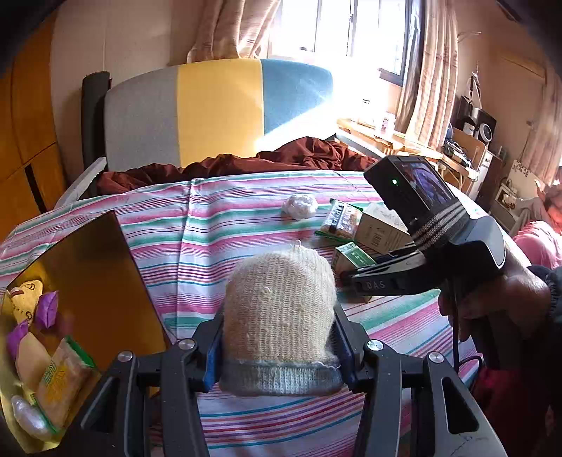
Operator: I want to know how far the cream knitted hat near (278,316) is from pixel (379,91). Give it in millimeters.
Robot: 1648
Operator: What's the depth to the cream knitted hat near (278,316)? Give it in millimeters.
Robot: 86
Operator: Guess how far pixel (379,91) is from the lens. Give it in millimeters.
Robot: 1095
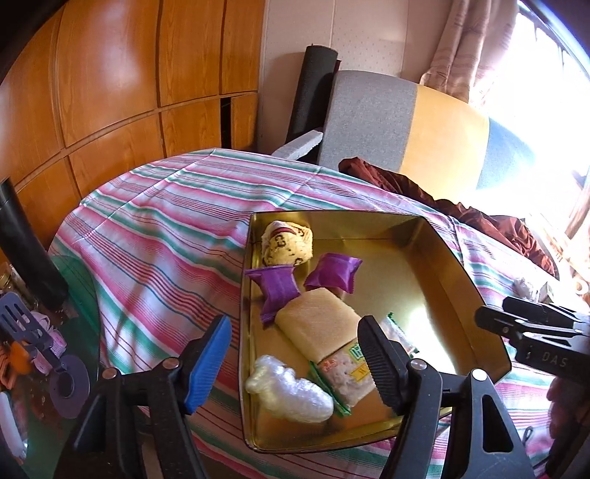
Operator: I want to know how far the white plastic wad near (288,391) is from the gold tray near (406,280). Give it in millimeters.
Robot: 224
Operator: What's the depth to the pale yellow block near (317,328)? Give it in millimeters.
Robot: 190
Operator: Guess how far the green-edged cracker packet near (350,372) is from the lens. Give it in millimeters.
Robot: 173
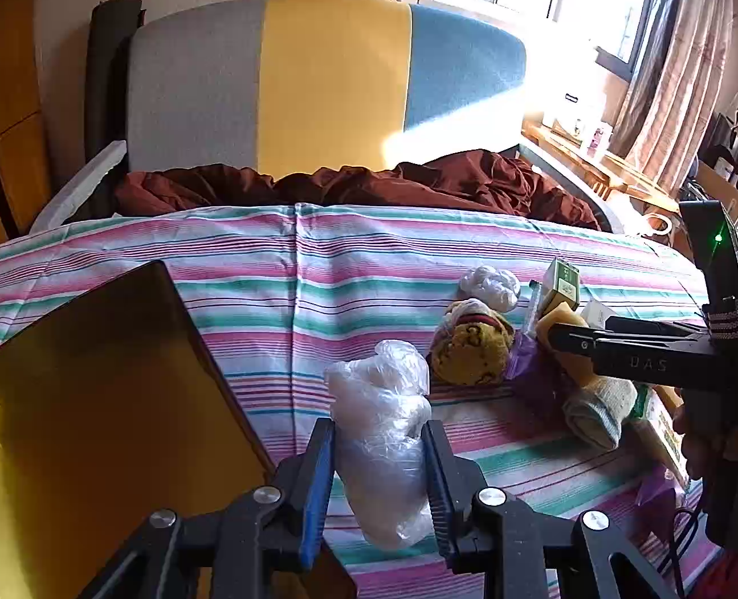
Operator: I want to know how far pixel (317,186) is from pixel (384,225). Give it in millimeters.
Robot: 107
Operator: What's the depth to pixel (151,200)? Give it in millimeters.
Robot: 420
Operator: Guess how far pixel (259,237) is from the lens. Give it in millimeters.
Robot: 360
